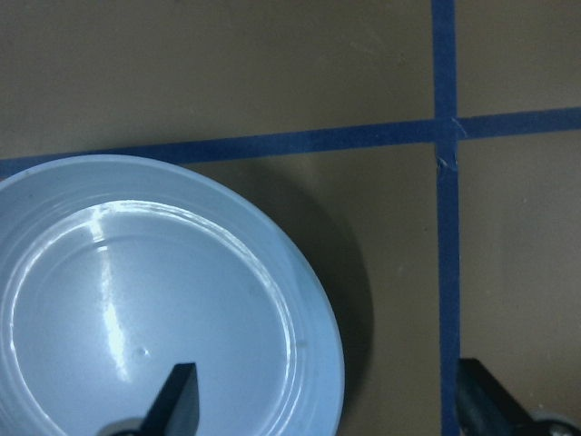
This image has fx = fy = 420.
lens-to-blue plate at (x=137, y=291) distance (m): 0.208
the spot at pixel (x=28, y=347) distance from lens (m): 0.215
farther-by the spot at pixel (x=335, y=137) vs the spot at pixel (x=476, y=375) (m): 0.063
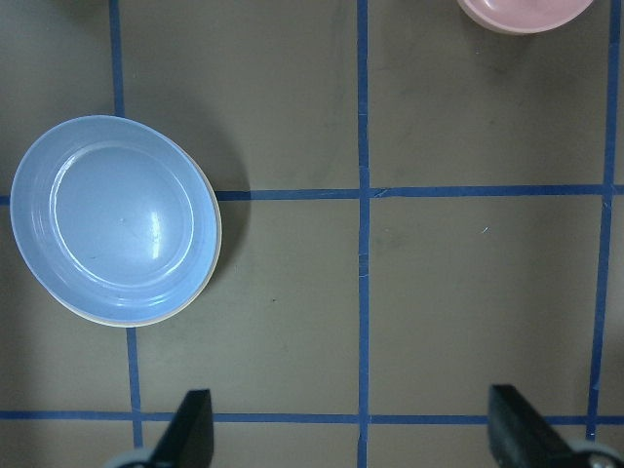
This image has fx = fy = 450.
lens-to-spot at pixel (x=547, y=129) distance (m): 0.440
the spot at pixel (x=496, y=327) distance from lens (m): 0.463
